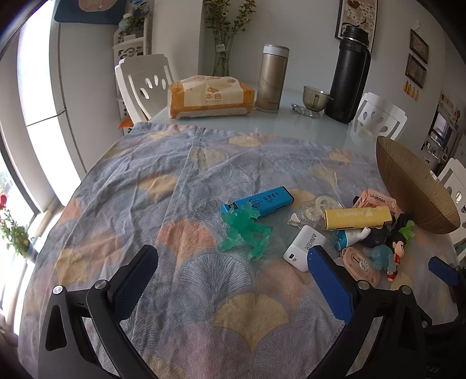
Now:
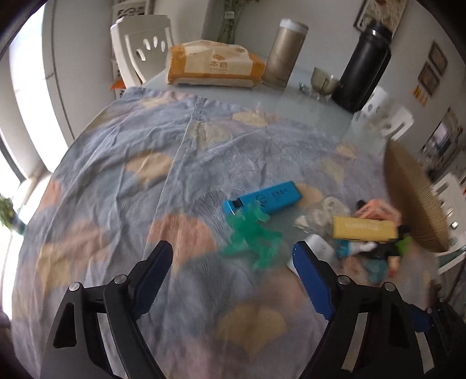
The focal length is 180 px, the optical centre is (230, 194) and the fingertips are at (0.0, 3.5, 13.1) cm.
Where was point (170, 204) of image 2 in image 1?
[176, 212]
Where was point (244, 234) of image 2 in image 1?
[238, 229]
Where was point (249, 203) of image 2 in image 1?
[242, 204]
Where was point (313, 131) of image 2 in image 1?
[305, 144]
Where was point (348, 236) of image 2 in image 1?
[340, 225]
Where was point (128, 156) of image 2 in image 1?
[139, 178]
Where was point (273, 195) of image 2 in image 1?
[265, 199]
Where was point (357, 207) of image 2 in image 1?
[353, 203]
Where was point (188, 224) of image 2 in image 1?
[191, 227]
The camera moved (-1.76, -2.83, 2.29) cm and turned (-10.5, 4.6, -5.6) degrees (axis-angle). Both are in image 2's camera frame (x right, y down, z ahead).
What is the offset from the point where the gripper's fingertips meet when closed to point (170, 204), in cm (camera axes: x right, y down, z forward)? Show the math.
Match in image 1: (176, 212)
Lens distortion: small
Without the rotation = (176, 212) rotated by (10.5, -4.6, 5.6) degrees = (160, 173)
Parallax in y = 173 - 204 = -31 px
Pixels from centre = 173 - 194 = -21 px
Depth = (focal length * move down - pixels from centre * move ahead) / parallax = (180 * (-2.83) - (-21) * 2.29) / (-31) = (-509.4 - (-48.09)) / (-31) = -461.31 / (-31) = 14.9 cm
Right of the camera: about -5.3 cm
Down from the camera: about 0.9 cm
Offset = (right, down, depth) - fingertips = (-5.3, 0.9, 14.9) - (0.0, 3.5, 13.1) = (-5.3, -2.6, 1.8) cm
If I closed now, would that point be between the fingertips? no
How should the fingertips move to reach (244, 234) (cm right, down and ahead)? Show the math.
Match in image 1: (238, 229)
Lens distortion: small
Without the rotation = (238, 229) rotated by (10.5, -4.6, 5.6) degrees = (222, 196)
Parallax in y = 196 - 234 = -38 px
Pixels from centre = 196 - 194 = 2 px
Depth = (focal length * move down - pixels from centre * move ahead) / parallax = (180 * (-2.83) - 2 * 2.29) / (-38) = (-509.4 - 4.58) / (-38) = -513.98 / (-38) = 13.5 cm
Right of the camera = (x - centre x) * depth / focal length = (244 - 230) * 13.5 / 180 = 1.1 cm
Down from the camera = (y - centre y) * depth / focal length = (234 - 194) * 13.5 / 180 = 3.0 cm
Offset = (right, down, depth) - fingertips = (1.1, 3.0, 13.5) - (0.0, 3.5, 13.1) = (1.1, -0.5, 0.4) cm
If I closed now, would that point be between the fingertips? maybe
